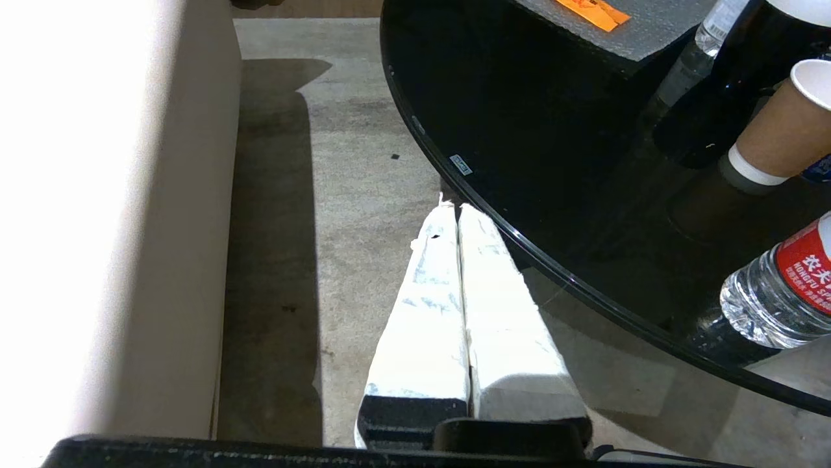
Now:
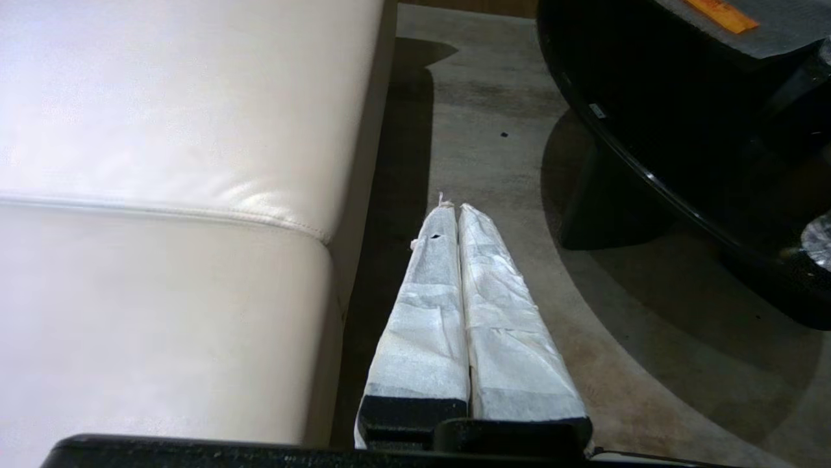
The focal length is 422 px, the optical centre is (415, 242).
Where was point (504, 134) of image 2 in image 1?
[394, 156]
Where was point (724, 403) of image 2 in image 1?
[667, 421]
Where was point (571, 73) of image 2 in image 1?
[424, 115]
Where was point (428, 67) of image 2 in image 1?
[300, 91]
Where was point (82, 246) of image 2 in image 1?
out of view
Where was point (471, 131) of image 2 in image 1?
[357, 159]
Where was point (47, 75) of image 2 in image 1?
out of view
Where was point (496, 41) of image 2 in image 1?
[373, 48]
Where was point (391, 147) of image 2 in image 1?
[266, 195]
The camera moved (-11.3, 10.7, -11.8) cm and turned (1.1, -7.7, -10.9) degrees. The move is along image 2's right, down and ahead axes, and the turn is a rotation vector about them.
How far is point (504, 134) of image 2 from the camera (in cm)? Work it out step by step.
Same point in image 1: (394, 156)
Lens distortion: small
Corrected for the turn = (394, 156) rotated by (-1.1, 7.7, 10.9) degrees = (466, 167)
Parallax in x = 466 - 504 = -38 px
Pixels from centre = 466 - 415 = 51 px
Depth = (focal length * move right - pixels from centre * move ahead) / parallax = (422 * (-11.3) - 51 * (-11.8)) / (-38) = (-4768.6 - (-601.8)) / (-38) = -4166.8 / (-38) = 109.7 cm
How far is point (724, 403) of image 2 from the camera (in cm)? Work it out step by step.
Same point in image 1: (667, 421)
Lens distortion: small
Corrected for the turn = (667, 421) rotated by (-1.1, 7.7, 10.9) degrees = (709, 502)
Parallax in y = 502 - 403 = 99 px
Pixels from centre = 502 - 242 = 260 px
Depth = (focal length * move down - pixels from centre * move ahead) / parallax = (422 * 10.7 - 260 * (-11.8)) / 99 = (4515.4 - (-3068)) / 99 = 7583.4 / 99 = 76.6 cm
